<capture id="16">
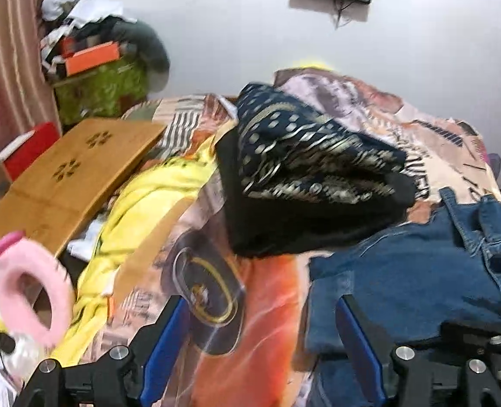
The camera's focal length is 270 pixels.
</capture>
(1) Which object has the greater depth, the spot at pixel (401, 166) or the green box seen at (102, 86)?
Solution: The green box seen at (102, 86)
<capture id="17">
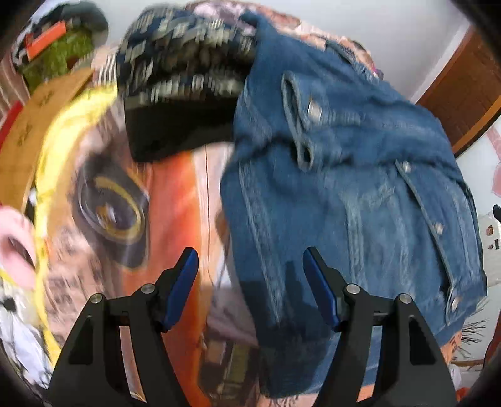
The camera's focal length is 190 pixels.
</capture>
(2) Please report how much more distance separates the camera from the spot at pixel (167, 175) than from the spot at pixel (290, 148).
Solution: 0.046 m
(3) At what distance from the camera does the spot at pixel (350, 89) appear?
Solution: 0.201 m
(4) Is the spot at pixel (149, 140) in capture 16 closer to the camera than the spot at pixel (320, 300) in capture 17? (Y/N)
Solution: N
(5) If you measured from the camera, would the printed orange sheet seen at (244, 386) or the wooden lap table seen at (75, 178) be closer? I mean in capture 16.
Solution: The printed orange sheet
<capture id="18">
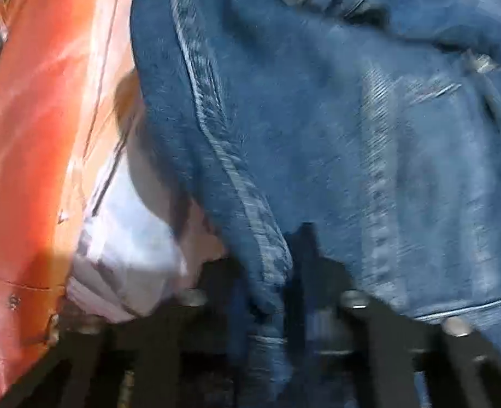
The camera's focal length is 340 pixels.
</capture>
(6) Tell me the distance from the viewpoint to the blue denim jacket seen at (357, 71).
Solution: 0.141 m
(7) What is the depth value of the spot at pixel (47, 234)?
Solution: 0.145 m
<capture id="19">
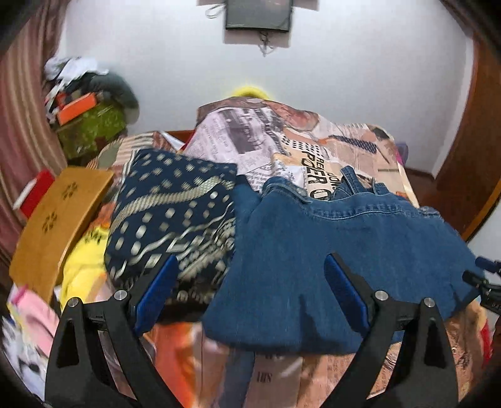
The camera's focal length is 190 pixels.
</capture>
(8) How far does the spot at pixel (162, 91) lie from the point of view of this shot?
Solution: 1.082 m
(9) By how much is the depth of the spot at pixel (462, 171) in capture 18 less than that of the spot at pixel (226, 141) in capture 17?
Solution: 0.081 m
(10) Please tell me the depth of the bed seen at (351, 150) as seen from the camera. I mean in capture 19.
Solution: 0.529 m
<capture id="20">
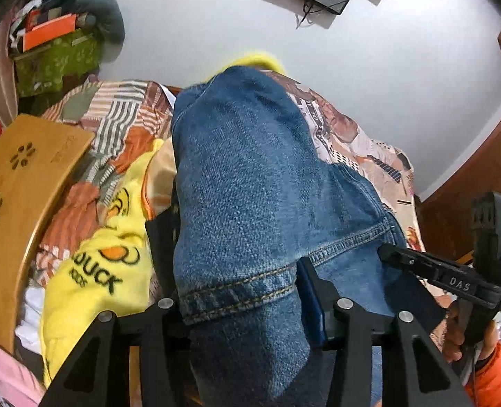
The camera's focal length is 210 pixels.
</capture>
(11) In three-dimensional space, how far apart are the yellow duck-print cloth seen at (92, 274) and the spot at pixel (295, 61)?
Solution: 1.254 m
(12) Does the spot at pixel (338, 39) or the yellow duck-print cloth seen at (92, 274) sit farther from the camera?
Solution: The spot at pixel (338, 39)
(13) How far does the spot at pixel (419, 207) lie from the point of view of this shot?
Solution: 1.830 m
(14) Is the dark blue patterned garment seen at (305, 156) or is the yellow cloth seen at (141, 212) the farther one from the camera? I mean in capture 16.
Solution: The yellow cloth
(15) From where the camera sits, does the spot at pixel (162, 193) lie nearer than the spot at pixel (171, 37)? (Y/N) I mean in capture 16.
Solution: Y
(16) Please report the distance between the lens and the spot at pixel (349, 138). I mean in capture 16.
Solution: 0.281 m
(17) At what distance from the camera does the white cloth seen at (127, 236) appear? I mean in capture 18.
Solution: 0.153 m
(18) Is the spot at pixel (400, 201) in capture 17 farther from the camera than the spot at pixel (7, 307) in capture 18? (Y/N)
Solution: Y
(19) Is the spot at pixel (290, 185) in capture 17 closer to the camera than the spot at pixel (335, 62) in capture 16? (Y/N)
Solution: Y
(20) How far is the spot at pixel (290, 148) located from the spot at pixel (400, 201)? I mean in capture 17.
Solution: 0.136 m
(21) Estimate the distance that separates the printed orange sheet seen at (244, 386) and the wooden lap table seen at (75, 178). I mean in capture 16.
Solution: 0.531 m
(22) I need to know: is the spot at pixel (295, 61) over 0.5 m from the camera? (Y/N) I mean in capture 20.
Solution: Y
